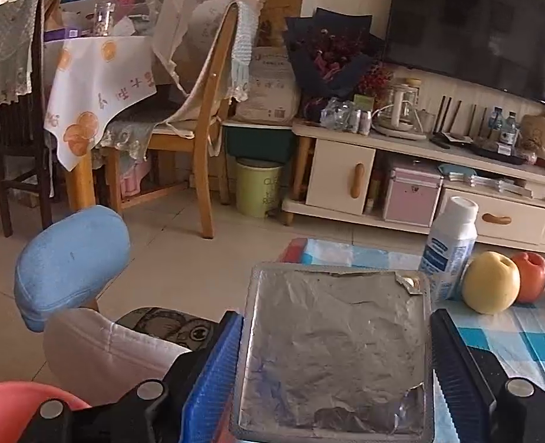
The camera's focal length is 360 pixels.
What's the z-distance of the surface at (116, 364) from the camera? Roughly 12.3 inches.
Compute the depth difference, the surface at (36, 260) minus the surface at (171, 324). Roughly -7.8 inches.
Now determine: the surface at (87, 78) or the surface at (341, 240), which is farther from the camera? The surface at (341, 240).
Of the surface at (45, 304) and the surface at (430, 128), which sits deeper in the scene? The surface at (430, 128).
